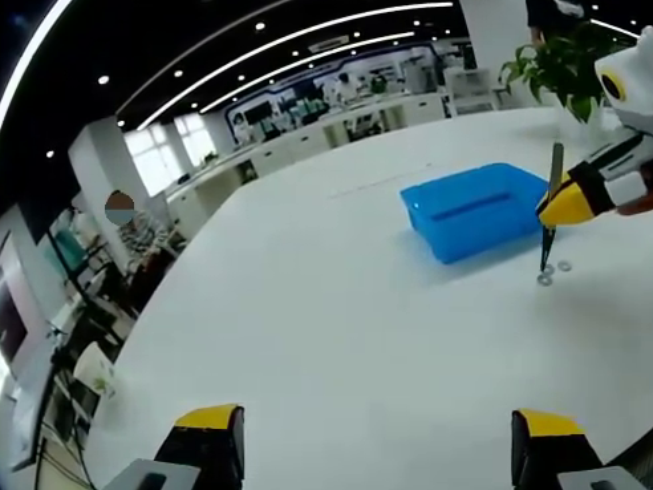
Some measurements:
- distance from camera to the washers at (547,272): 0.210 meters
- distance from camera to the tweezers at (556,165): 0.157 meters
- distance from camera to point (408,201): 0.322 meters
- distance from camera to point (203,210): 3.017 meters
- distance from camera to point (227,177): 3.603 meters
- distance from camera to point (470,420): 0.141 meters
